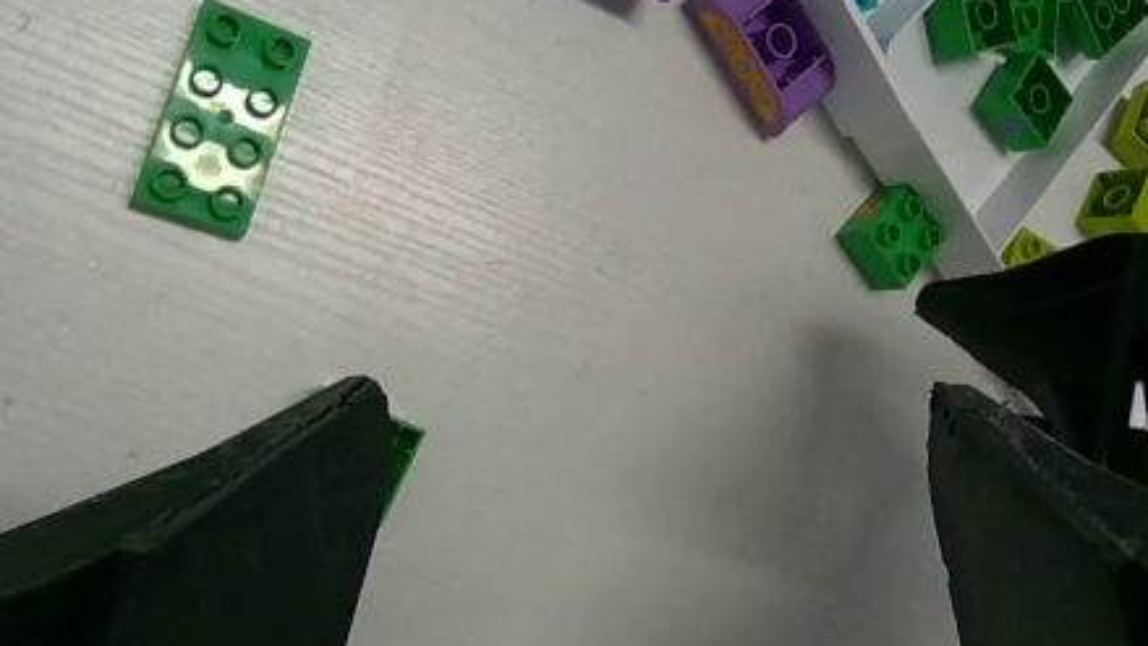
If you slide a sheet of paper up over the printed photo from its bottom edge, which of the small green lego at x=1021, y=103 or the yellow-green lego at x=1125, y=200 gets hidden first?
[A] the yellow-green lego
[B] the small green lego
A
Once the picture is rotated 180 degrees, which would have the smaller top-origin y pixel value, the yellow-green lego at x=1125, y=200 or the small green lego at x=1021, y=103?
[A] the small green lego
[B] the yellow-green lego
B
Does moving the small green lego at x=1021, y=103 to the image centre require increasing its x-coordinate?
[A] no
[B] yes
A
